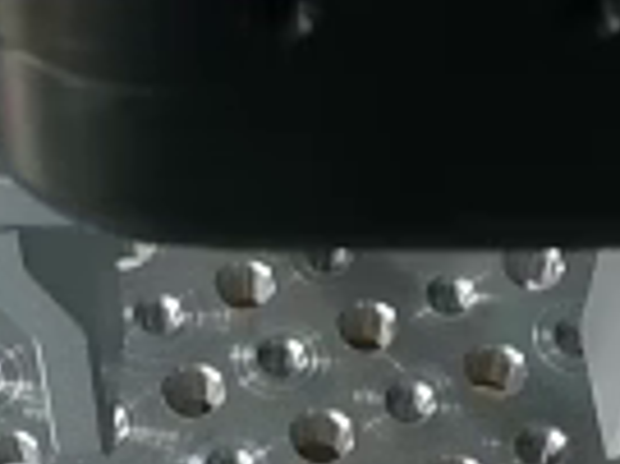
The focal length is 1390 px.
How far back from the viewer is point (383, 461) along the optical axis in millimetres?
198

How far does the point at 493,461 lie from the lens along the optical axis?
198 mm

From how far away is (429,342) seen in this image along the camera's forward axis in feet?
0.687

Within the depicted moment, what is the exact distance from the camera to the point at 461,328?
211mm

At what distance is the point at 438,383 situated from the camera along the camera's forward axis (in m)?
0.205

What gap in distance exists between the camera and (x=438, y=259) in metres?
0.218

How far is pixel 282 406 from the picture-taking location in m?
0.202
